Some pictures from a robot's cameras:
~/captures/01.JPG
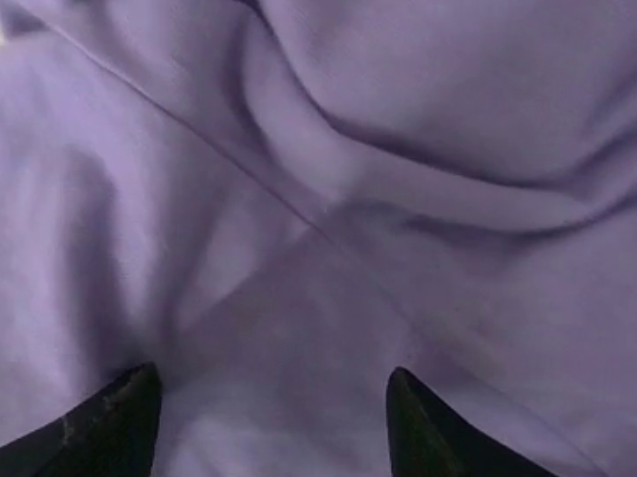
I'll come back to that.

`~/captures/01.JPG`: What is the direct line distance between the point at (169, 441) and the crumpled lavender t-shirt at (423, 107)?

8.9 cm

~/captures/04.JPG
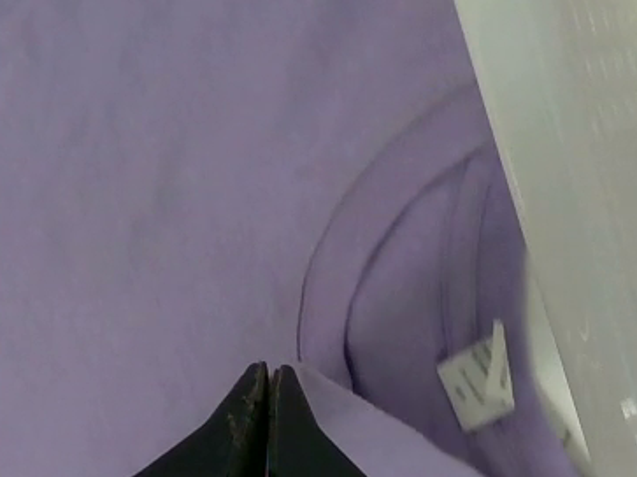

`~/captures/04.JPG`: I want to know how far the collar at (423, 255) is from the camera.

23.6 cm

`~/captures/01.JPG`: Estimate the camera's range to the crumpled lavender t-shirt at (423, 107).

12.4 cm

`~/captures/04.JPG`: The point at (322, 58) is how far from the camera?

23.6 cm

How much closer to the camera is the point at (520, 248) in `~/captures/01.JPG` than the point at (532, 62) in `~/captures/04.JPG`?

7.9 cm

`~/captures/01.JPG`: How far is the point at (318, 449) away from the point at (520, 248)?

6.1 cm

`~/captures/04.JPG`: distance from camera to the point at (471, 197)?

22.8 cm

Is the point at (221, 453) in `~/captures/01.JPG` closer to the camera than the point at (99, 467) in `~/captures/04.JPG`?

Yes

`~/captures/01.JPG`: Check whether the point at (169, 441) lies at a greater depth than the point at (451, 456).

Yes

